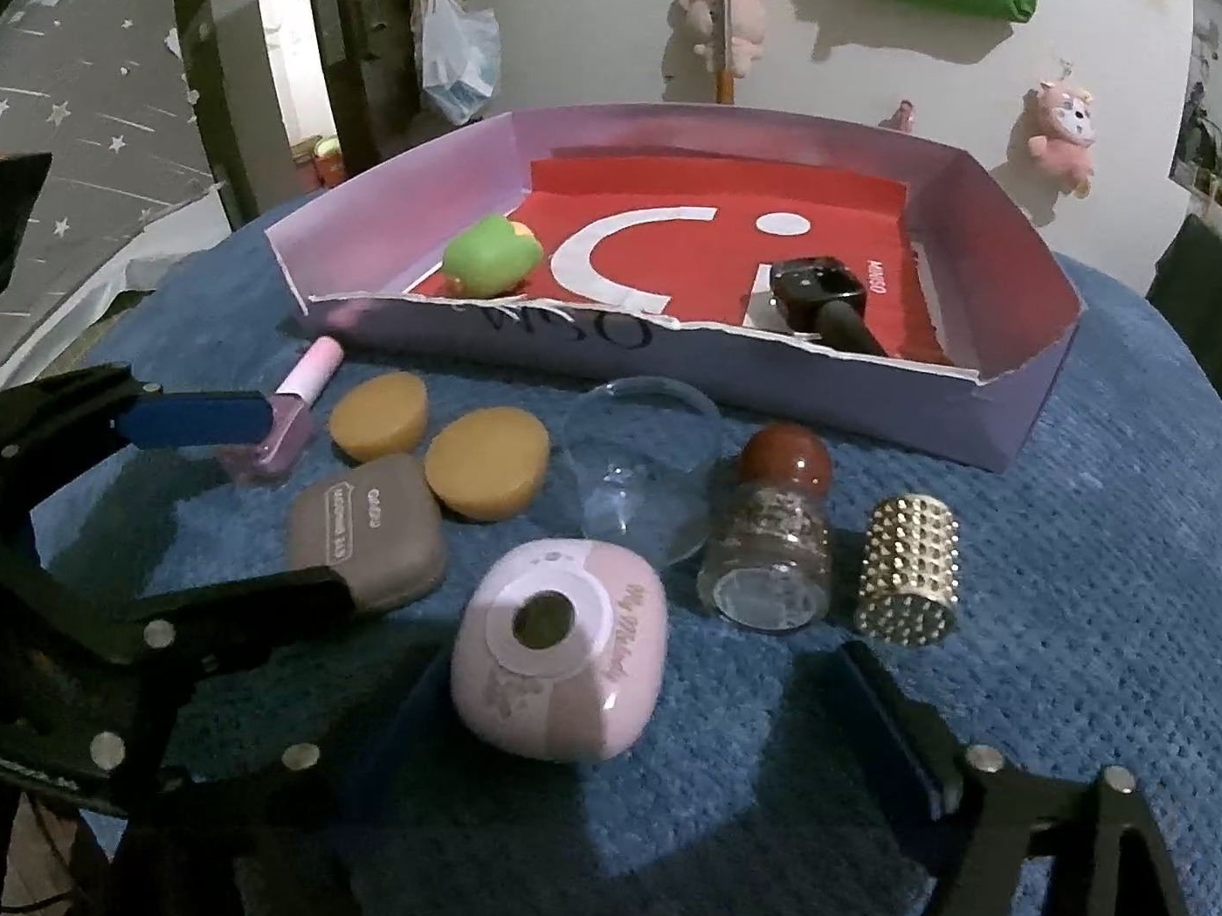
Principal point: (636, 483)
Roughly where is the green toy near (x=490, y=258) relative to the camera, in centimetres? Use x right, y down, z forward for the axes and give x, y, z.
(-6.6, -10.8, 21.2)

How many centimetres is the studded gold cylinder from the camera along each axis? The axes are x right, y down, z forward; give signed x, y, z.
(5.9, 2.1, 10.7)

